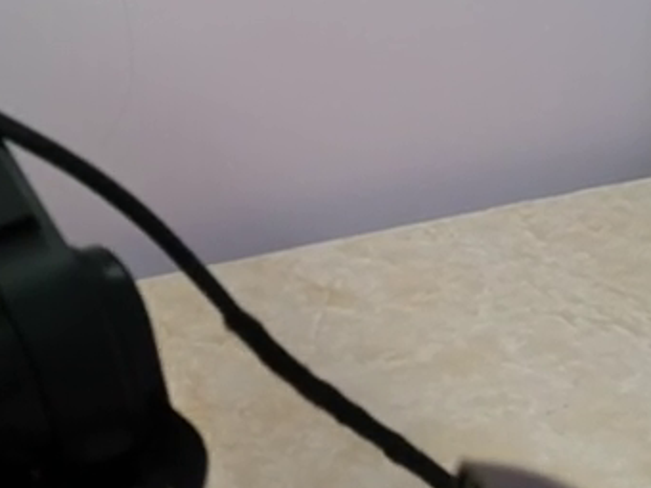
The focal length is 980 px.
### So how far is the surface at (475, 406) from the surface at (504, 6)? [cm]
40.7

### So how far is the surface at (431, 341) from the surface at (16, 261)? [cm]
52.1

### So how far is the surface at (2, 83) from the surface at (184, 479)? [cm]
62.4

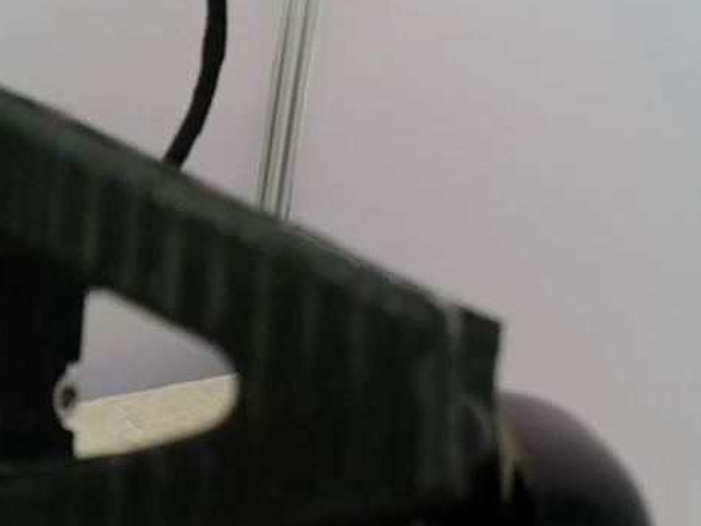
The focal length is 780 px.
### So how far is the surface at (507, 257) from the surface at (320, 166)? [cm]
28.3

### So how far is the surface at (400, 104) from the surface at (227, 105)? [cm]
21.0

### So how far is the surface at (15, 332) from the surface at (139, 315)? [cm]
82.8

